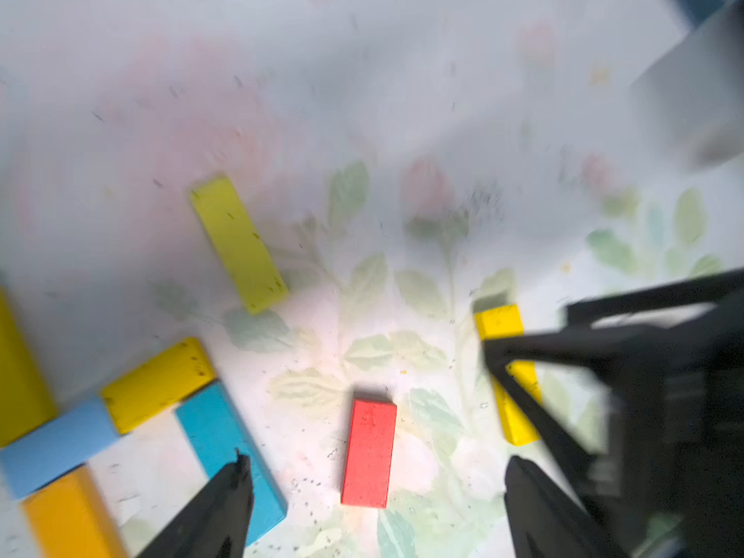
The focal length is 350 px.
1. Looking at this photo, what's the depth of the yellow bar block @ (179, 371)?
0.214m.
2. From this photo, how wide is the red block @ (373, 420)?
0.029m.
3. Teleop here, how wide is the yellow bar block @ (179, 371) so I can set the jaws?
0.029m.
